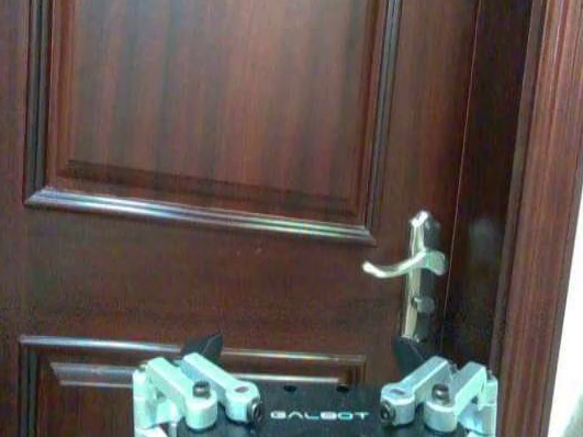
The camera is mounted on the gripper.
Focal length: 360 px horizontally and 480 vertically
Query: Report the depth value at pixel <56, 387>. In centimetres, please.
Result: 44.6cm
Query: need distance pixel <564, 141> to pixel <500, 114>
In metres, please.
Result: 0.072m
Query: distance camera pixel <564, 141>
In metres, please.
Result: 0.408m
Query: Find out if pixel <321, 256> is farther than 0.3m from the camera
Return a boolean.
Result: True
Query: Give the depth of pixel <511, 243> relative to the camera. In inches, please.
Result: 16.6in
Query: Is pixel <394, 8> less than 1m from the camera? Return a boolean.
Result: True
